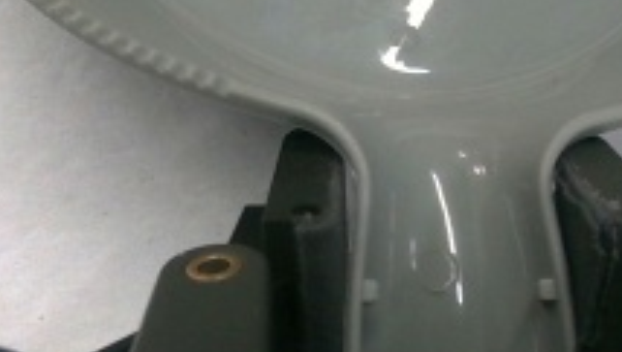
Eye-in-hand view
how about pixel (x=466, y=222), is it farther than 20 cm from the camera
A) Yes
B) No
B
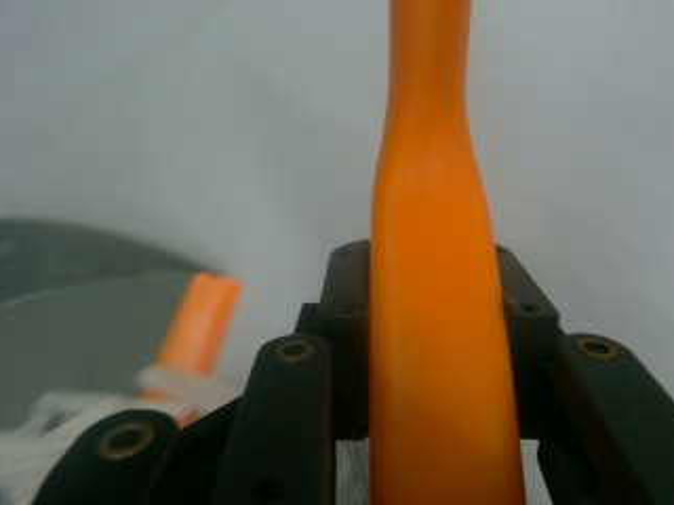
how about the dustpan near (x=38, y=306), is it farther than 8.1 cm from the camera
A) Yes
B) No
A
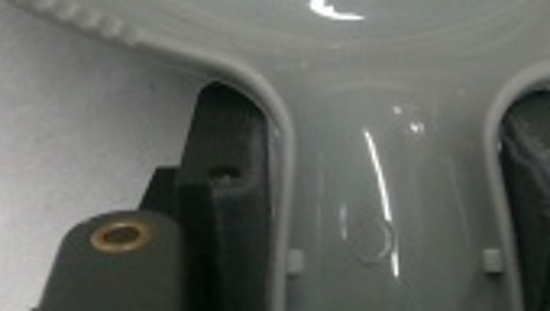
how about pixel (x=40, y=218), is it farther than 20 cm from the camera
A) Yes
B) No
B
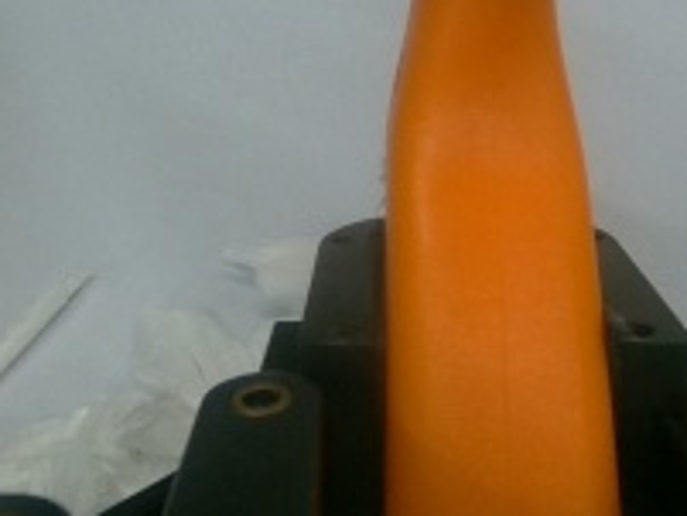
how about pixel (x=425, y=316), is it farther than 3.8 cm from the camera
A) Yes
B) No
A
